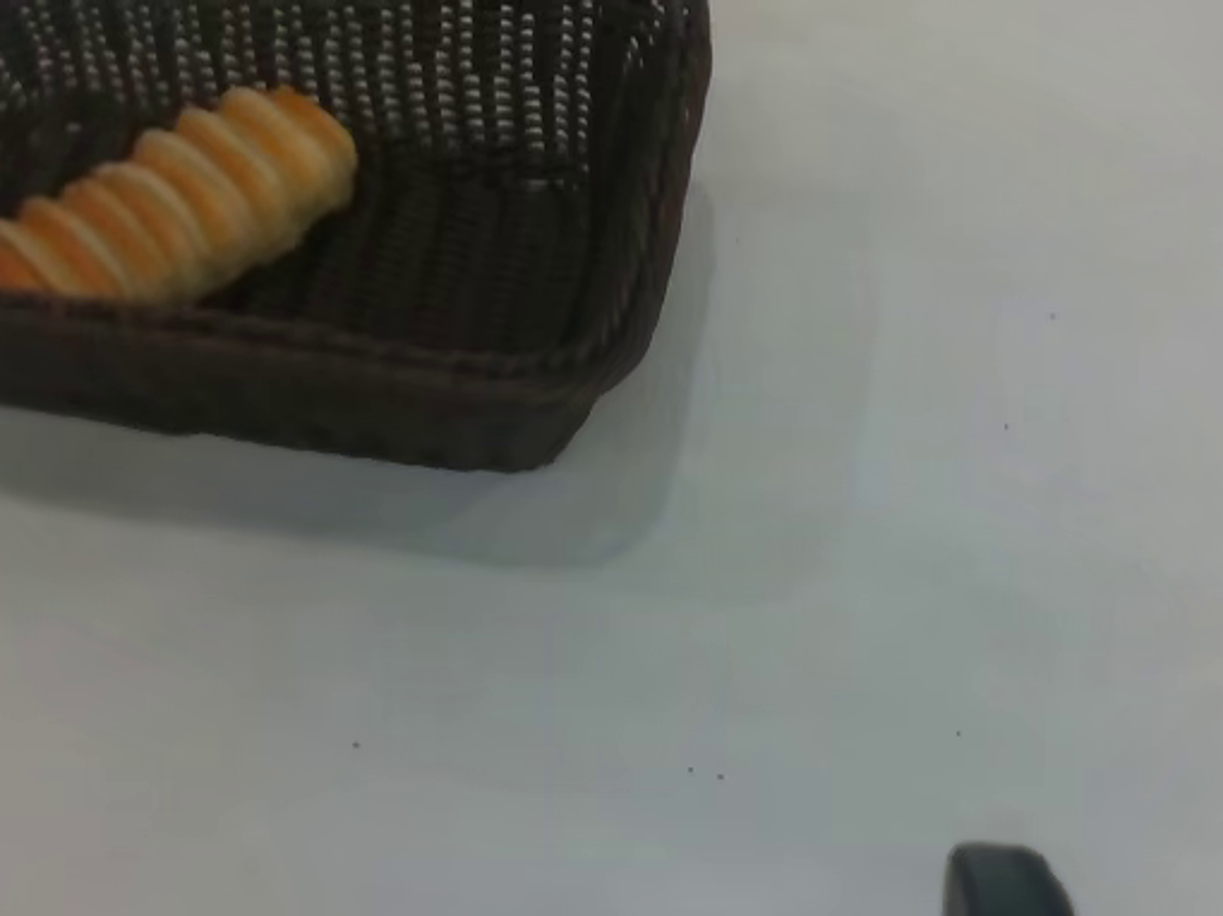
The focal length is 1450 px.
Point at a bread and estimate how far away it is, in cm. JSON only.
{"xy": [164, 193], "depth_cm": 51.2}
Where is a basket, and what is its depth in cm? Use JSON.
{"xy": [511, 363], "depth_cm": 42.7}
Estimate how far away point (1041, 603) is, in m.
0.493
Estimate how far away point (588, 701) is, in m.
0.472
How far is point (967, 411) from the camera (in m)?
0.533
